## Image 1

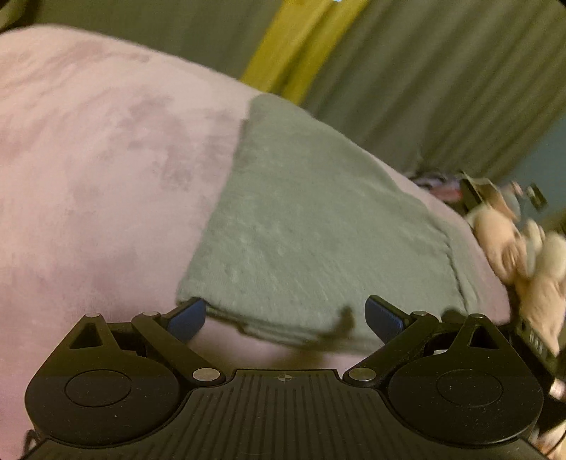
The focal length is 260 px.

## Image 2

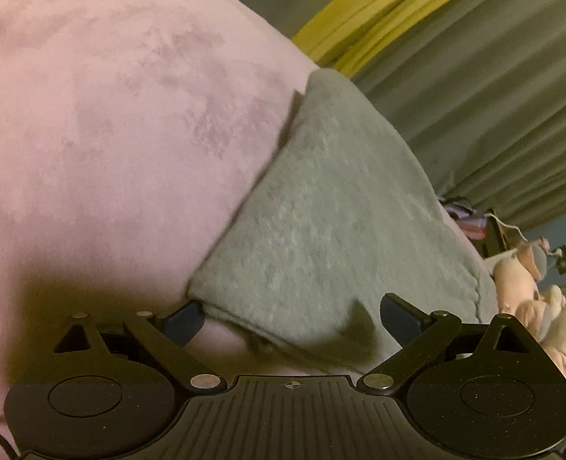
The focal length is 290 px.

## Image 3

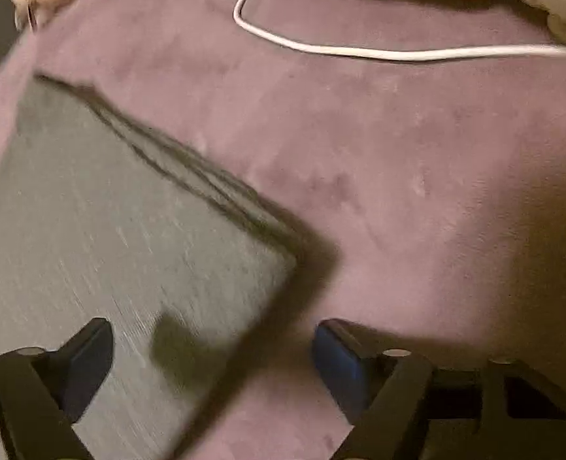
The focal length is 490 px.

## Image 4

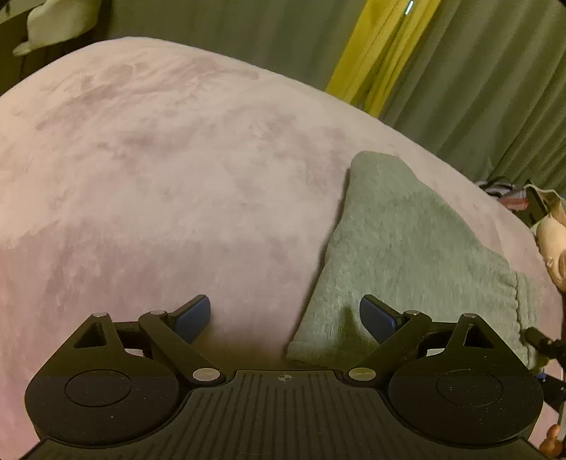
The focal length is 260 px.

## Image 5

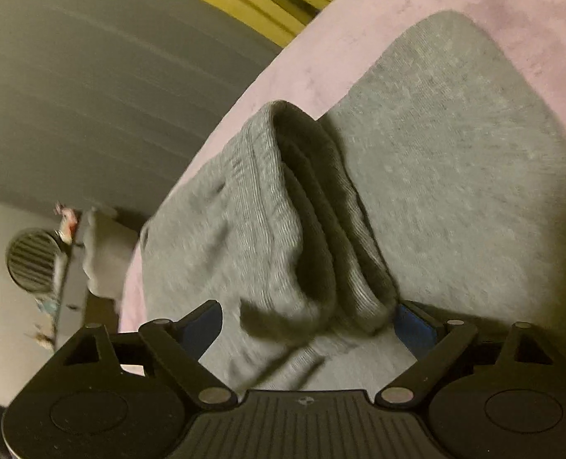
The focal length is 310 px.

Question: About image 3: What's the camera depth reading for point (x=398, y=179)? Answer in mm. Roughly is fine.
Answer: about 155 millimeters

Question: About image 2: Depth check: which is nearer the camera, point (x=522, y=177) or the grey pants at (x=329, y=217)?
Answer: the grey pants at (x=329, y=217)

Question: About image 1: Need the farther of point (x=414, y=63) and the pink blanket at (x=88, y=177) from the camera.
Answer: point (x=414, y=63)

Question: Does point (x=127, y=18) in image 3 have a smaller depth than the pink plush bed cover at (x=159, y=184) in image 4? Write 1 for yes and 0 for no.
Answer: 0

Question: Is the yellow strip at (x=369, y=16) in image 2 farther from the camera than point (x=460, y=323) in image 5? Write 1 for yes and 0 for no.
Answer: 1

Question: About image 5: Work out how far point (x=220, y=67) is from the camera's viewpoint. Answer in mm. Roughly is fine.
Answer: about 962 millimeters

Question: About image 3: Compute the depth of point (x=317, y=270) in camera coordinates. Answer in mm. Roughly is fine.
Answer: about 161 millimeters

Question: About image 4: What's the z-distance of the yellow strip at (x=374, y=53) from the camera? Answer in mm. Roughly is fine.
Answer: about 793 millimeters

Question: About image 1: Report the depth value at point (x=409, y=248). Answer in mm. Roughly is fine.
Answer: about 257 millimeters

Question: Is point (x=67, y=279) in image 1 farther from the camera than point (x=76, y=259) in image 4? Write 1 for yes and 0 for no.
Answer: 0

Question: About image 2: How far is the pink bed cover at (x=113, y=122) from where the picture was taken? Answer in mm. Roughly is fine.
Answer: about 136 millimeters

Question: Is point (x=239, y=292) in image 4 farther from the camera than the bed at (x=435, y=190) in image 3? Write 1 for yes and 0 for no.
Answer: 1

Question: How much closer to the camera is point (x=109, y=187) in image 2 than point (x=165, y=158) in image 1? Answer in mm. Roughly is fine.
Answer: 85 millimeters

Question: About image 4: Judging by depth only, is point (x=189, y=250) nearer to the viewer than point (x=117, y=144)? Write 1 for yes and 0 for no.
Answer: 1

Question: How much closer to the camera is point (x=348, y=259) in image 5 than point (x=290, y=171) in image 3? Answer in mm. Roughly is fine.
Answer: 50 millimeters

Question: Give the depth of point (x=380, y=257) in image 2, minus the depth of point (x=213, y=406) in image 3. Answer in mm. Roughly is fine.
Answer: 29 millimeters

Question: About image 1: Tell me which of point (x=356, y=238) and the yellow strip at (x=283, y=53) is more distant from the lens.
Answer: the yellow strip at (x=283, y=53)

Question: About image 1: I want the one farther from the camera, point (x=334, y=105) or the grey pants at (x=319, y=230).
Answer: point (x=334, y=105)

